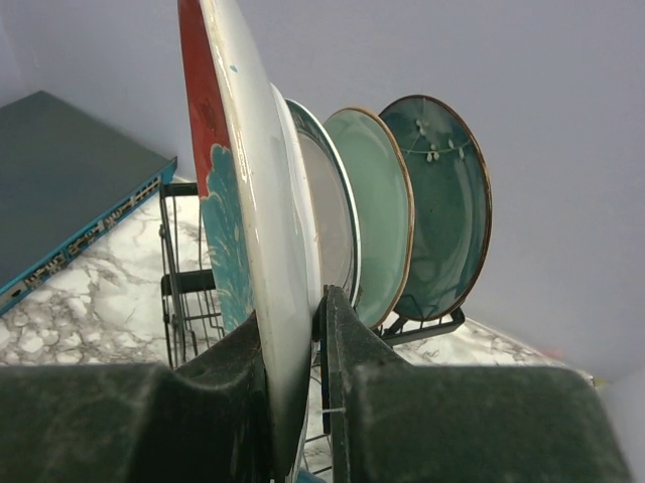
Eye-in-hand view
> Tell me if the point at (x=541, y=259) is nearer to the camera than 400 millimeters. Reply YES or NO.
NO
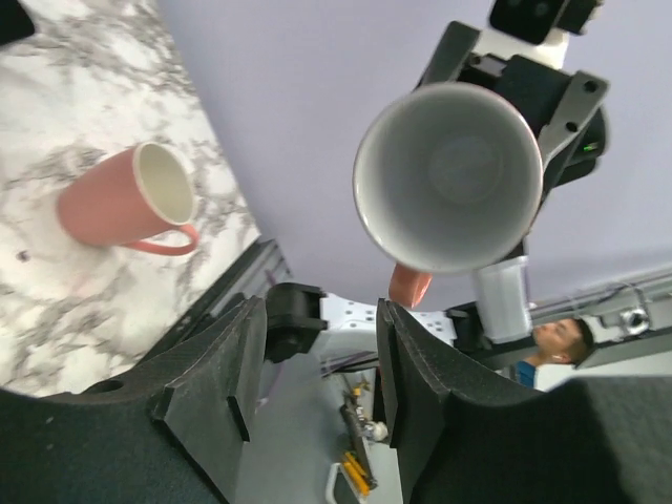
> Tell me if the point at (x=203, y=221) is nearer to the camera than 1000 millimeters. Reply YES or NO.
YES
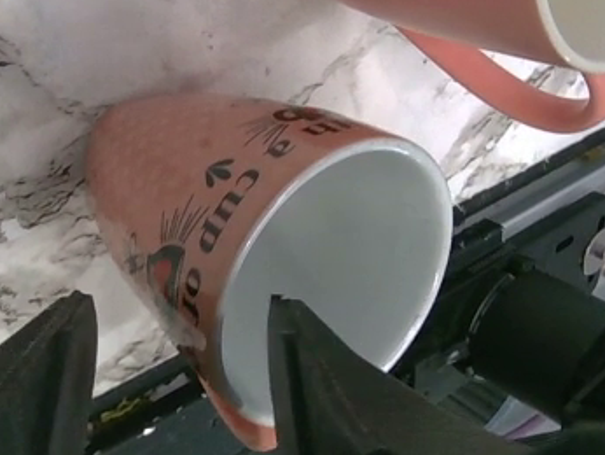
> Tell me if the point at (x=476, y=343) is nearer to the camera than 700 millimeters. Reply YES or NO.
YES
